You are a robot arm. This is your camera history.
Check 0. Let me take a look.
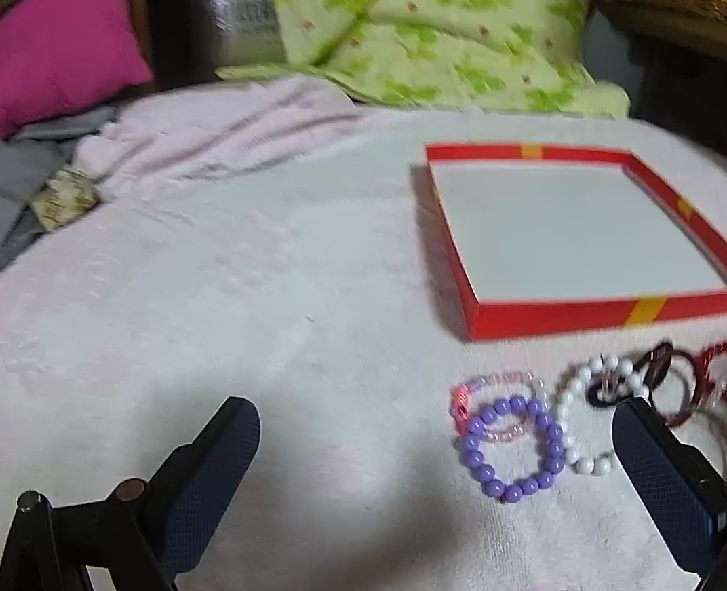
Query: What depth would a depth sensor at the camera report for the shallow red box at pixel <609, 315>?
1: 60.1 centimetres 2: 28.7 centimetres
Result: 2
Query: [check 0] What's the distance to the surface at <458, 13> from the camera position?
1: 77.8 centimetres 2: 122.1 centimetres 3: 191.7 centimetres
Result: 1
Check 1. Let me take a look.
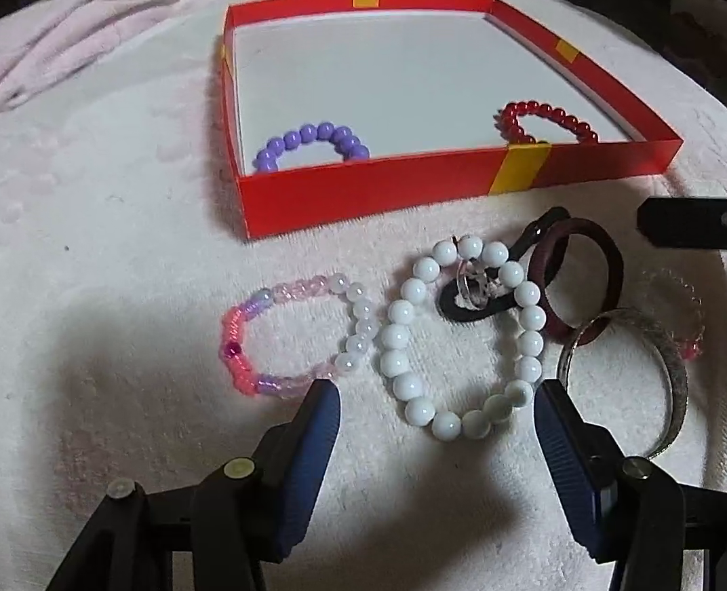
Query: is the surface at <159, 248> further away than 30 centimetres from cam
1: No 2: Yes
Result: 1
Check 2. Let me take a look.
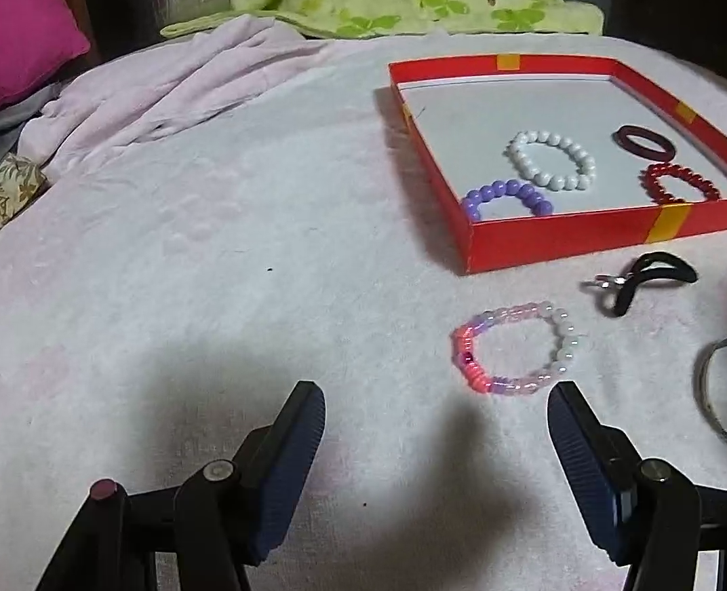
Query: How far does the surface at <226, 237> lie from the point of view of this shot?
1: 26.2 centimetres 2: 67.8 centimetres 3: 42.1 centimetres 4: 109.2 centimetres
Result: 1
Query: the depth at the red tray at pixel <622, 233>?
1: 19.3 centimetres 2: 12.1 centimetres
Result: 1
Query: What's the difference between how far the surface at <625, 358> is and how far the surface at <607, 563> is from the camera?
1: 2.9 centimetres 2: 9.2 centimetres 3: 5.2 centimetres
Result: 3
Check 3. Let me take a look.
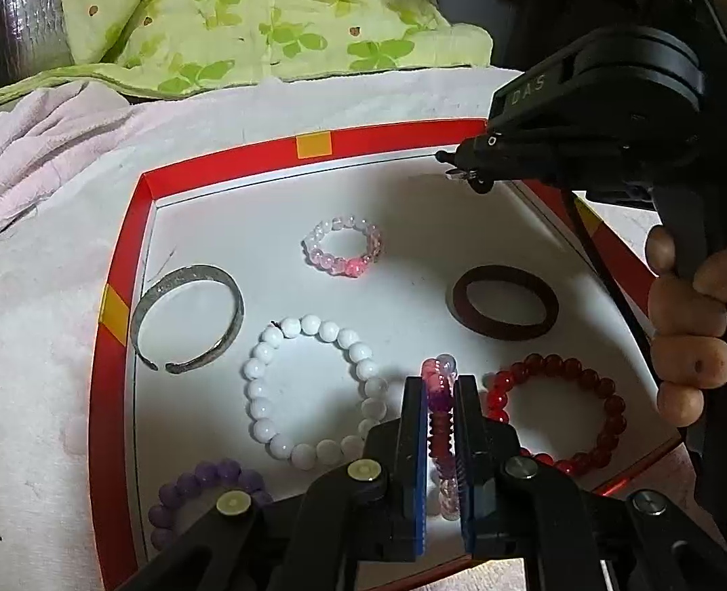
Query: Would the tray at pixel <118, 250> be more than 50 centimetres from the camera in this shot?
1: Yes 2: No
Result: 2
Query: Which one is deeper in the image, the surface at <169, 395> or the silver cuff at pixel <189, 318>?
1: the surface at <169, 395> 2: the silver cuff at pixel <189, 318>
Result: 2
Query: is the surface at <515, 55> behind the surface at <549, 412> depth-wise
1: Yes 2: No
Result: 1
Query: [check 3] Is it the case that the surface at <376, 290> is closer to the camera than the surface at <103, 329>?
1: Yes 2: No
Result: 2
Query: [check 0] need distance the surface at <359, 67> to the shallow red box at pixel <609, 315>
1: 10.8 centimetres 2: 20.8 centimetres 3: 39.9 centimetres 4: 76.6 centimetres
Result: 4
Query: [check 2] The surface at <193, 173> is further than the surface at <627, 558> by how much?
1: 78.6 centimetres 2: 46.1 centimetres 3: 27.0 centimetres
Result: 3
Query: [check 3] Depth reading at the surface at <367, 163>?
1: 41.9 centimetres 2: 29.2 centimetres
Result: 2
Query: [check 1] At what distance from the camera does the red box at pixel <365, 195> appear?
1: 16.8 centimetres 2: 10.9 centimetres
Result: 1
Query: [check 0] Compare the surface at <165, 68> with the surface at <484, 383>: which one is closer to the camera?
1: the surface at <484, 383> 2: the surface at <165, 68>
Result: 1
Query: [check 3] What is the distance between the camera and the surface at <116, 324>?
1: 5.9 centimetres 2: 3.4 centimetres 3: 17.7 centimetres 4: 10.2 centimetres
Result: 3
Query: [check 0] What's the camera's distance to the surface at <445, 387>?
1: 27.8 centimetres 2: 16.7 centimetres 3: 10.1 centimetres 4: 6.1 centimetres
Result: 1
